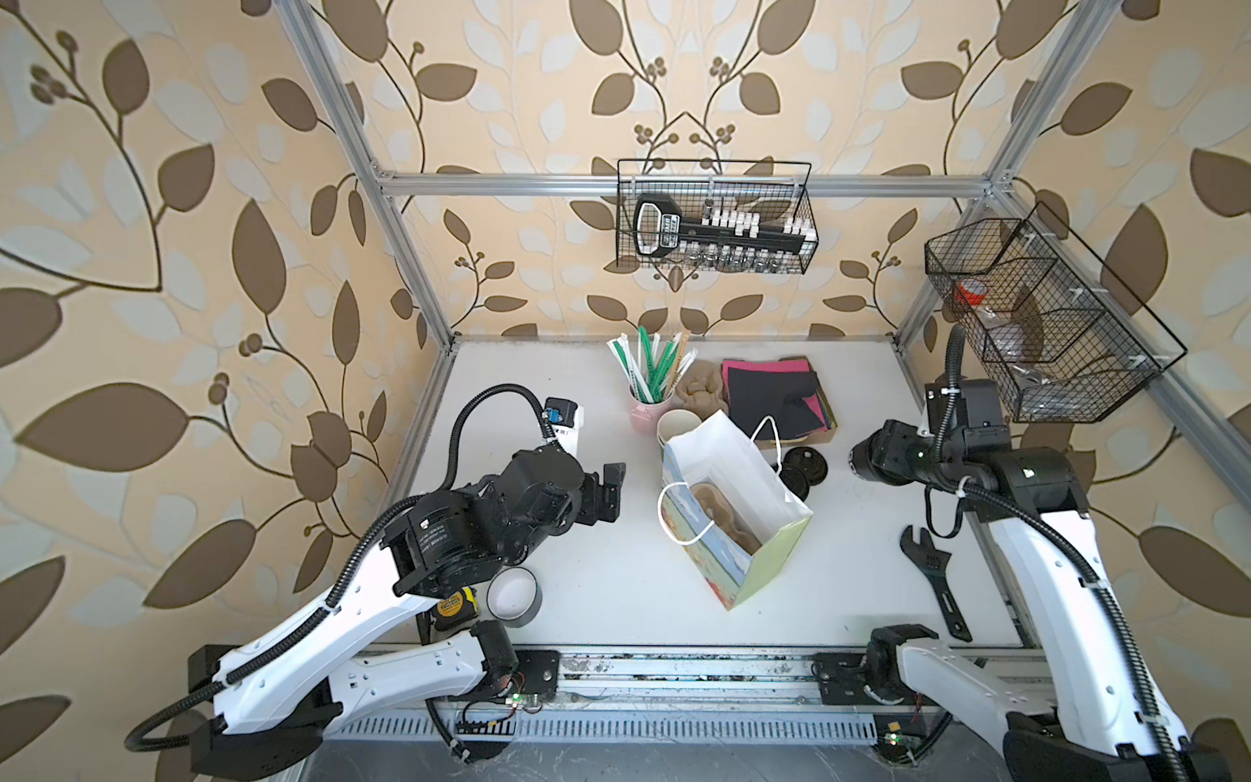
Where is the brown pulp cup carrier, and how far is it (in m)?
(718, 507), 0.905 m
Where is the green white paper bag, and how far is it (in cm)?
(738, 517), 87.6 cm
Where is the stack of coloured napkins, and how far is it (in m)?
(767, 399), 1.019 m
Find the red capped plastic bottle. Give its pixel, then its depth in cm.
(970, 290), 88.9 cm
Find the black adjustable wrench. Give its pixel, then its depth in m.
(934, 562), 0.858 m
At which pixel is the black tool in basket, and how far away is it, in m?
(659, 227), 0.857 m
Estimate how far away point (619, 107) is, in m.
0.84
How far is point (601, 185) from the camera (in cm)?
91.7
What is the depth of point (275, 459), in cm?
71.1
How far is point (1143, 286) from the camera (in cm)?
65.3
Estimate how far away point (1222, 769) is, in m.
0.35
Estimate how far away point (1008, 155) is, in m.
0.87
